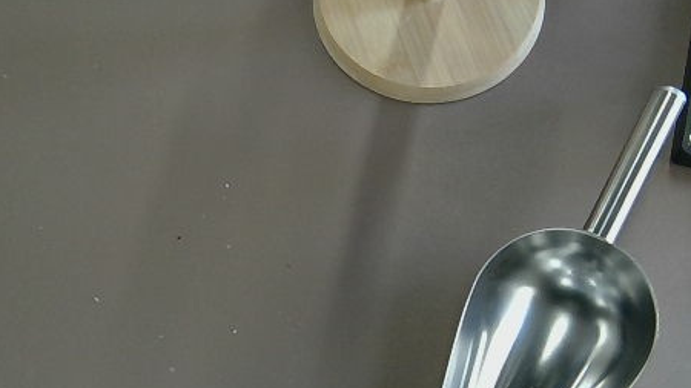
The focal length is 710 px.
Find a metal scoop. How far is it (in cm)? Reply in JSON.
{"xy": [555, 338], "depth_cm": 38.3}
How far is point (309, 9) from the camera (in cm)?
47.1
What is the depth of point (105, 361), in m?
0.411
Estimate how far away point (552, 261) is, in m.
0.383
